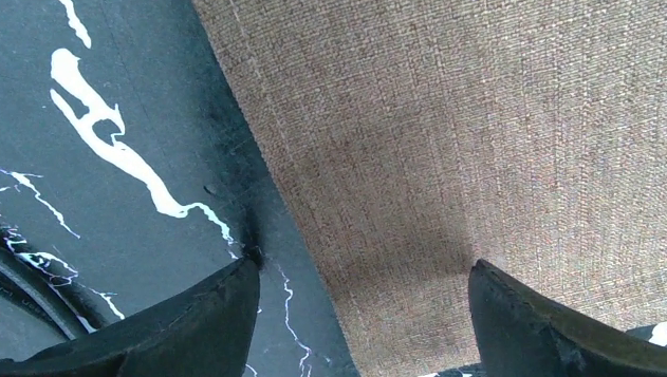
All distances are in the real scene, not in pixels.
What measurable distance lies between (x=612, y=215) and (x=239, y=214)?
118 millimetres

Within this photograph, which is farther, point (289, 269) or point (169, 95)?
point (289, 269)

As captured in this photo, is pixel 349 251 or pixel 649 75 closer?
pixel 649 75

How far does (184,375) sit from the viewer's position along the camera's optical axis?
0.295 ft

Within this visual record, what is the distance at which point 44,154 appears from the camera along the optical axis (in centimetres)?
12.6

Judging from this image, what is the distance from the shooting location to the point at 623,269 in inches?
6.03

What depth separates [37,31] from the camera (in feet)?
0.353

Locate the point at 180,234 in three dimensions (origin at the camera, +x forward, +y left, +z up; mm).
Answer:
(142, 46, -14)

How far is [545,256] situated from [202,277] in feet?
0.378

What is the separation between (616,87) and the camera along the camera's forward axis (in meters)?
0.115

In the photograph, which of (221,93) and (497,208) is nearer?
(221,93)

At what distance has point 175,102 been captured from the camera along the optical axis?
4.63 inches

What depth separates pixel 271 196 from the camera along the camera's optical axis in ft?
0.441

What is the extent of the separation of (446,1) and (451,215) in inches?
2.48

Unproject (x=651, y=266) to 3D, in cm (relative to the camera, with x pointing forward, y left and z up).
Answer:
(15.3, -11.4, -2.8)

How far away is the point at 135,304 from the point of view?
6.30 inches

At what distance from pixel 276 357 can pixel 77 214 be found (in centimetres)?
8.9

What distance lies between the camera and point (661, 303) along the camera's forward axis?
6.32 inches

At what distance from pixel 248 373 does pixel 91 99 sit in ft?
0.399

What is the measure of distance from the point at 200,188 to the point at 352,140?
45 mm

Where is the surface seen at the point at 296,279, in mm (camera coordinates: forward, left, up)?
(155, 12, -31)
